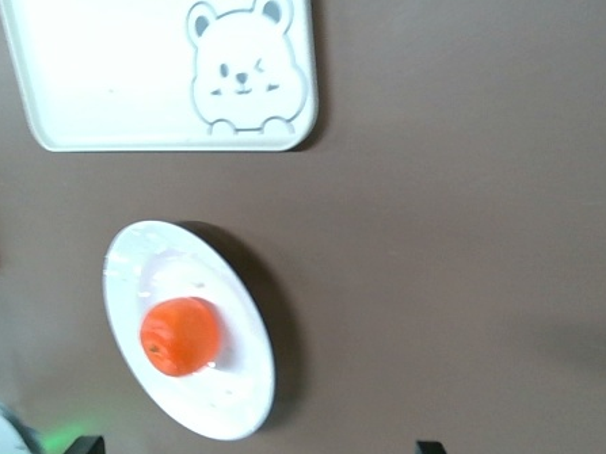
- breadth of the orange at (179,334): 0.070 meters
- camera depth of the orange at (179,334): 0.469 meters
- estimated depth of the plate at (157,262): 0.512 meters
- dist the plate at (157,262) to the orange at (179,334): 0.083 meters
